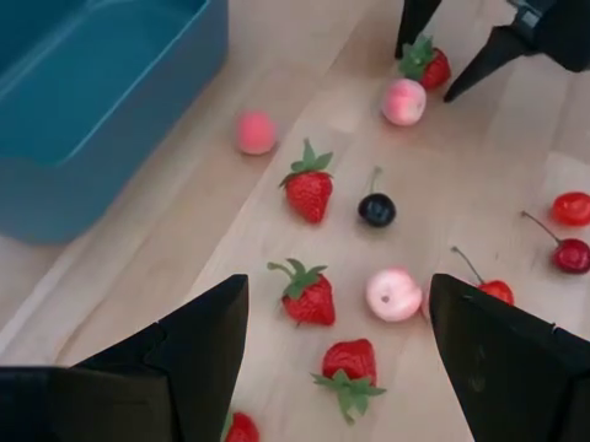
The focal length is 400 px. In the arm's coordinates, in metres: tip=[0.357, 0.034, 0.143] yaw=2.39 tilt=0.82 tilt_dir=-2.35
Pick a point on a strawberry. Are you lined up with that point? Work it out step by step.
Strawberry: pixel (307, 300)
Spot straight below the gripper: (303, 368)
Offset right in the image ≈ 0.001 m
Offset up in the image ≈ 0.034 m
Image right, in the arm's axes = (cos(yaw), sin(yaw)) = (cos(2.39), sin(2.39)) = (-0.731, 0.683)
Image up, in the arm's axes = (-sin(yaw), cos(yaw)) = (-0.683, -0.731)
Move = offset right · image right + offset up · image up = 0.001 · (-0.731, 0.683) + 0.034 · (-0.683, -0.731) = (-0.024, -0.024) m
Target = tip + move = (0.357, 0.034) + (-0.024, -0.024) = (0.333, 0.010) m
Distance to move = √((-0.024)² + (-0.024)²) = 0.034 m
Lined up (within 0.02 m)? 0.034 ≥ 0.02, so no
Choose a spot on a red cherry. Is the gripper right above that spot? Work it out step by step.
Red cherry: pixel (573, 255)
Spot straight below the gripper: (303, 368)
Offset right in the image ≈ 0.173 m
Offset up in the image ≈ 0.065 m
Image right, in the arm's axes = (cos(yaw), sin(yaw)) = (cos(2.39), sin(2.39)) = (-0.731, 0.683)
Image up, in the arm's axes = (-sin(yaw), cos(yaw)) = (-0.683, -0.731)
Move = offset right · image right + offset up · image up = 0.173 · (-0.731, 0.683) + 0.065 · (-0.683, -0.731) = (-0.171, 0.071) m
Target = tip + move = (0.357, 0.034) + (-0.171, 0.071) = (0.186, 0.105) m
Distance to move = √((-0.171)² + 0.071²) = 0.185 m
Lined up (within 0.02 m)? 0.185 ≥ 0.02, so no
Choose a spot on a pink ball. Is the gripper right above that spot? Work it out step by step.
Pink ball: pixel (256, 124)
Spot straight below the gripper: (303, 368)
Offset right in the image ≈ -0.034 m
Offset up in the image ≈ 0.165 m
Image right, in the arm's axes = (cos(yaw), sin(yaw)) = (cos(2.39), sin(2.39)) = (-0.731, 0.683)
Image up, in the arm's axes = (-sin(yaw), cos(yaw)) = (-0.683, -0.731)
Move = offset right · image right + offset up · image up = -0.034 · (-0.731, 0.683) + 0.165 · (-0.683, -0.731) = (-0.088, -0.144) m
Target = tip + move = (0.357, 0.034) + (-0.088, -0.144) = (0.269, -0.110) m
Distance to move = √((-0.088)² + (-0.144)²) = 0.169 m
Lined up (within 0.02 m)? 0.169 ≥ 0.02, so no
